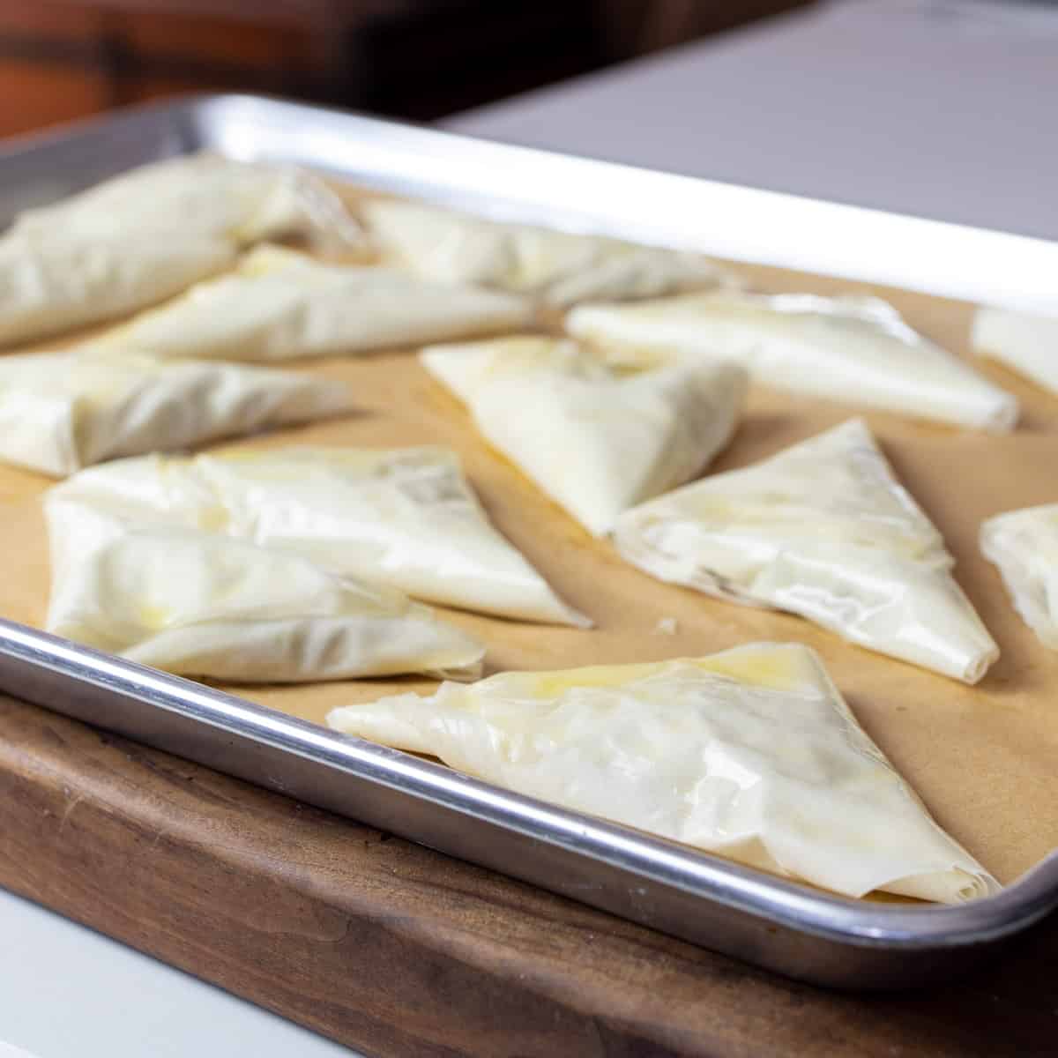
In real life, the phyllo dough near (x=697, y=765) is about 123 millimeters long.
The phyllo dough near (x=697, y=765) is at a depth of 402 millimeters.
